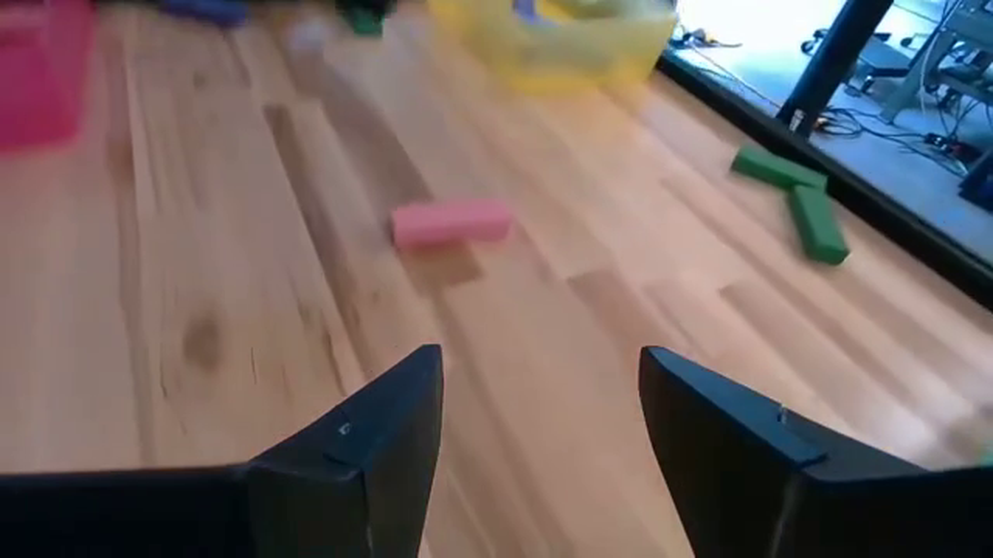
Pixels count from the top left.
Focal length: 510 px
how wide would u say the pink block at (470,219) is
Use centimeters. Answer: ~2.5 cm
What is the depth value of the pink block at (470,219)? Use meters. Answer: ~0.318 m
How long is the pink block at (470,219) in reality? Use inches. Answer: ~2.9 in
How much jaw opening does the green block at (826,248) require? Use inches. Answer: ~1.1 in
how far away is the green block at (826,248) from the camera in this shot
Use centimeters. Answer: ~35.7 cm
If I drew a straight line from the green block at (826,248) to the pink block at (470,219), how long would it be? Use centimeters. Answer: ~25.4 cm
